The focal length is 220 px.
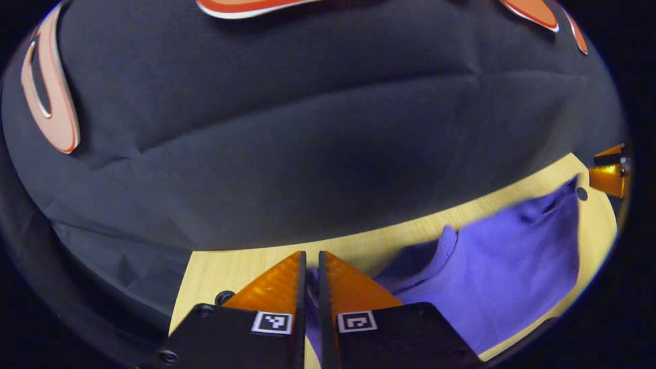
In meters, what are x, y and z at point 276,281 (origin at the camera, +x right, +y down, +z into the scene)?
(-0.026, 0.060, 0.103)

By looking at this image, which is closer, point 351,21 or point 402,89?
point 351,21

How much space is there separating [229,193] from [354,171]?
0.442 feet

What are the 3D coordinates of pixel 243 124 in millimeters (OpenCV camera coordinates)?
(-64, -52, 149)

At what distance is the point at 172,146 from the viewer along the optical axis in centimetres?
15.1

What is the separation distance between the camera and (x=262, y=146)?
0.556 feet

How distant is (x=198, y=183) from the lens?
0.637 feet

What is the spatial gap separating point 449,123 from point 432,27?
0.105 metres

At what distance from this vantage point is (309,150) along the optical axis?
18.1cm

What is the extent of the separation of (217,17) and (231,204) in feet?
0.705

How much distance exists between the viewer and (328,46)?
11.0 centimetres

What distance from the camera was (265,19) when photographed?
90mm

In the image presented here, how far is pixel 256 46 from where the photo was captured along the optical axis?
0.336ft

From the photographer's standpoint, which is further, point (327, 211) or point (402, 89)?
point (327, 211)

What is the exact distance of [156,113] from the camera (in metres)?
0.122

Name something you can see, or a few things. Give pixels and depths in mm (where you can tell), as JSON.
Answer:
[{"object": "pale wooden desk", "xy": [213, 274], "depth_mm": 380}, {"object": "purple knitted cloth garment", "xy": [503, 271]}]

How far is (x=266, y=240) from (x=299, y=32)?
0.318m
